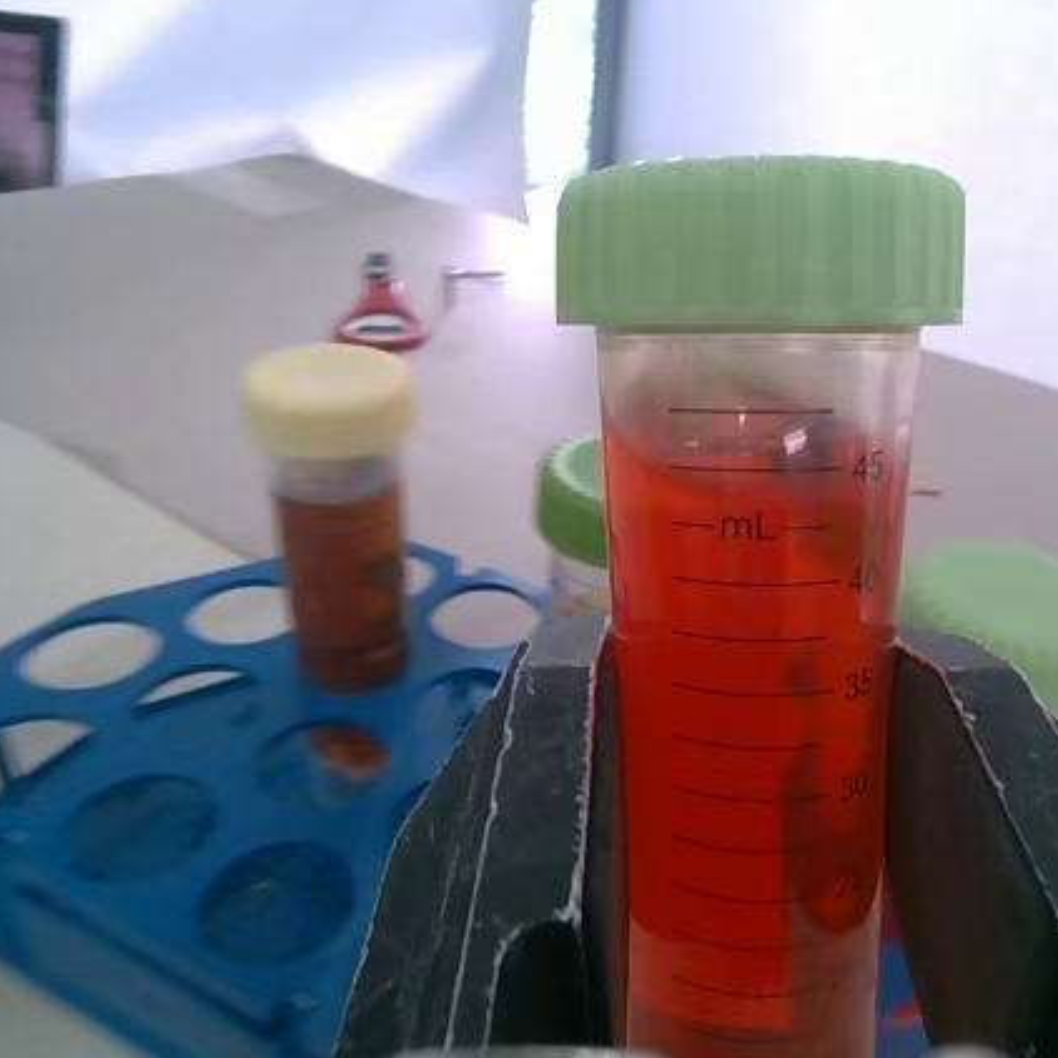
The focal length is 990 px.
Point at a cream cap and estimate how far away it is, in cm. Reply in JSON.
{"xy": [324, 399], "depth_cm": 19.4}
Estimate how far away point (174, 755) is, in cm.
20.6
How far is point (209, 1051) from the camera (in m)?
0.176
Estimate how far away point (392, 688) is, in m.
0.227
